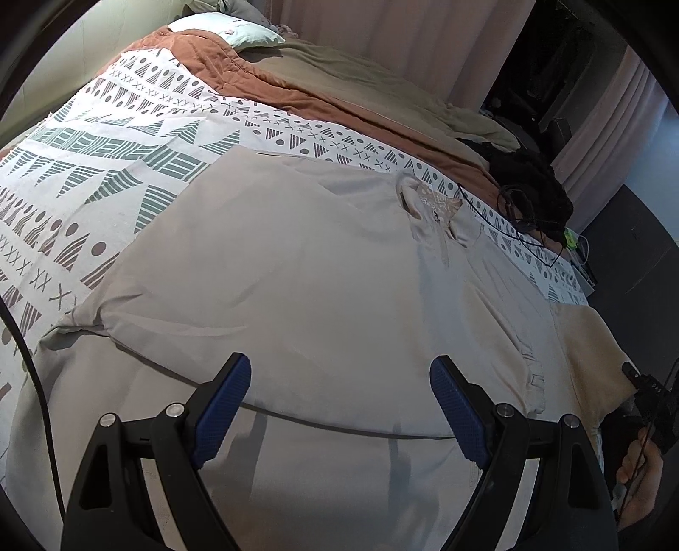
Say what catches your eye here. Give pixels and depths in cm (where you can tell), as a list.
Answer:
- patterned bedspread [106,140]
- thin black cable [496,230]
- beige shirt [272,271]: 20.7 cm

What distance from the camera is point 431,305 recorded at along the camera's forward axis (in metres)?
0.255

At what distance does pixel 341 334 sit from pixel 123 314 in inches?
6.26

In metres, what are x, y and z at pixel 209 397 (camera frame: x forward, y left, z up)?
(0.077, 0.044, -0.038)

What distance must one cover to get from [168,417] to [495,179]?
0.908 m

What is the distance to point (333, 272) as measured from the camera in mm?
233

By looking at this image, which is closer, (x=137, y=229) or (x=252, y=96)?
(x=137, y=229)

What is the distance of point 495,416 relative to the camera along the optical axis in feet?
0.219

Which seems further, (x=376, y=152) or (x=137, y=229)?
(x=376, y=152)

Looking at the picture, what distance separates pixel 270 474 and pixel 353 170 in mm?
383

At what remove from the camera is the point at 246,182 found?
0.261 m

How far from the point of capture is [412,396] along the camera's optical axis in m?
0.185

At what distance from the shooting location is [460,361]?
8.67 inches

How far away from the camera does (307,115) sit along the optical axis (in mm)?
484

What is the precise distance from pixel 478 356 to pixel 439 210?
0.901 ft

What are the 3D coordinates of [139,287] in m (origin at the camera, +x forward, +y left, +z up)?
(0.142, 0.135, 0.000)

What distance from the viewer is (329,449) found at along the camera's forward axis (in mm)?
141

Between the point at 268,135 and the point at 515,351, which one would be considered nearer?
the point at 515,351
